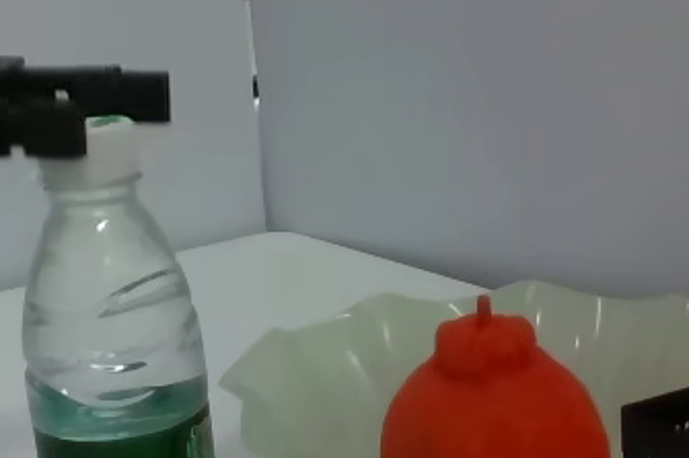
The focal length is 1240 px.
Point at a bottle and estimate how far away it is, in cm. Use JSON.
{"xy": [114, 333], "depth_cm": 39.1}
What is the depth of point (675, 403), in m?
0.307
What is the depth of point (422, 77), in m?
0.807
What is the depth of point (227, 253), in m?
0.947
